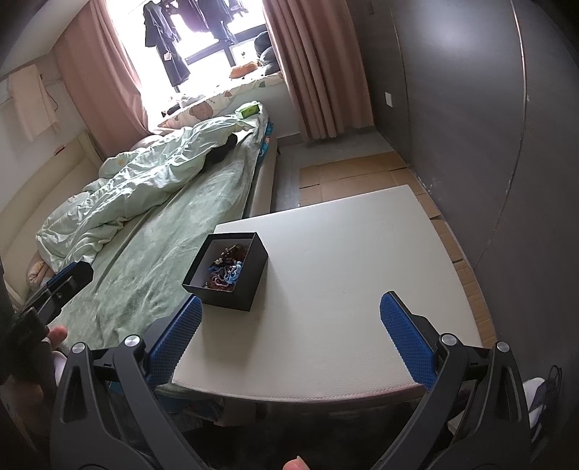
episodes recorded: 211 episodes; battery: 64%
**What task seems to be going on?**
Possibly handling the box or its contents.

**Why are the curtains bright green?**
They aren't; they're a dusty pink.

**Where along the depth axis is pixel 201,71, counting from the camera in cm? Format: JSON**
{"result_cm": 204.7}

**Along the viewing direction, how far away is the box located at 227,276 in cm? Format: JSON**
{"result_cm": 35.0}

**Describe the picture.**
A gripper with blue-padded jaws faces a pale table holding an open dark box of small tangled items, with a bed, pink curtains and a window behind.

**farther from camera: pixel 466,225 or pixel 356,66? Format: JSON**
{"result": "pixel 356,66"}

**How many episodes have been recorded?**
211 episodes have been recorded.

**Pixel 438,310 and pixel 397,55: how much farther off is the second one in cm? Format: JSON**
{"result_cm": 52.3}

